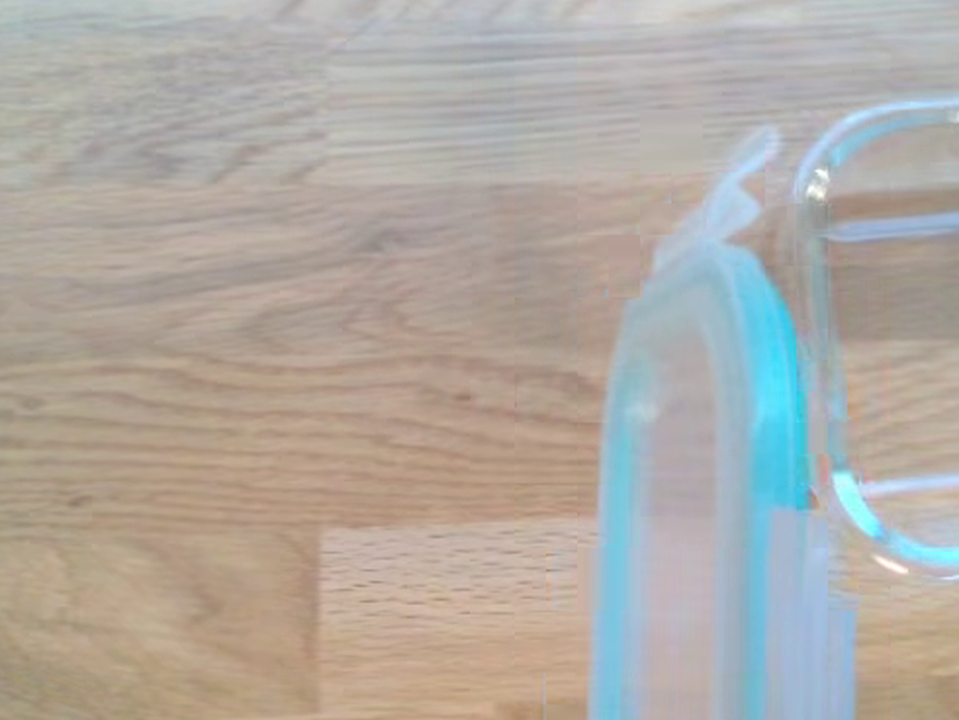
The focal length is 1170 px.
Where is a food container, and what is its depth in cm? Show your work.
Location: (873, 421)
Endpoints: (866, 112), (866, 674)
Span in the image = 674 - 112 = 562 px
Physical span ~ 17.4 cm
Distance from the camera = focal length * physical span / span in the image = 1170 * 17.4 / 562 = 36.2 cm
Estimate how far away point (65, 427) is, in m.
0.334
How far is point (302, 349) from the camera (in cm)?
34.5
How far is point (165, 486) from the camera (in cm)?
33.6
